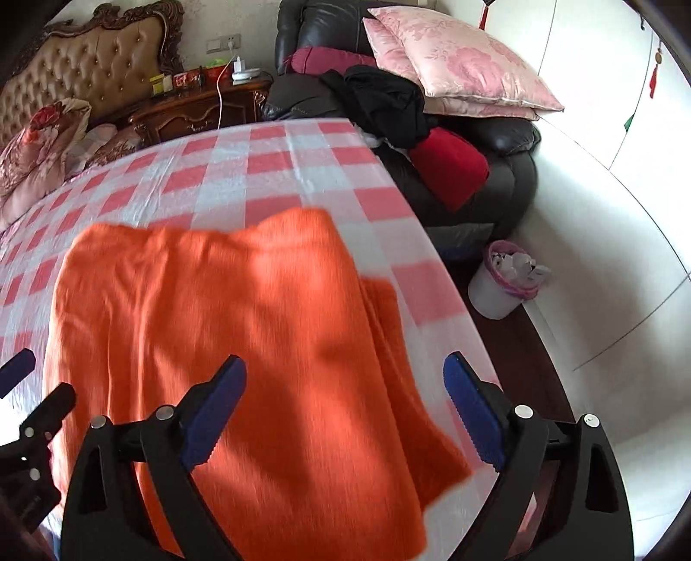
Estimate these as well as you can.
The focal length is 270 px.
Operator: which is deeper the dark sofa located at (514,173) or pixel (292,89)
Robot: the dark sofa located at (514,173)
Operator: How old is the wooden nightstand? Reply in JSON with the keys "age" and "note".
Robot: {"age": null, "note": "The photo can't show how old the nightstand is."}
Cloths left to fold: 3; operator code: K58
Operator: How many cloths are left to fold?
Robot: There are 3 cloths left to fold.
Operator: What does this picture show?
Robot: A gripper is held above an orange cloth on a red-and-white checked bed, with a dark seat holding cushions and a small waste bin in the background.
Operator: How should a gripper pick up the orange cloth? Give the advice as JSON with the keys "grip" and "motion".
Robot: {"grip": "pinch a fold or edge of the cloth gently but firmly", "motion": "lift slowly so it doesn't snag or drag the checked cover beneath it"}
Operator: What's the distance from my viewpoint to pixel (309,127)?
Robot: approximately 37.7 centimeters
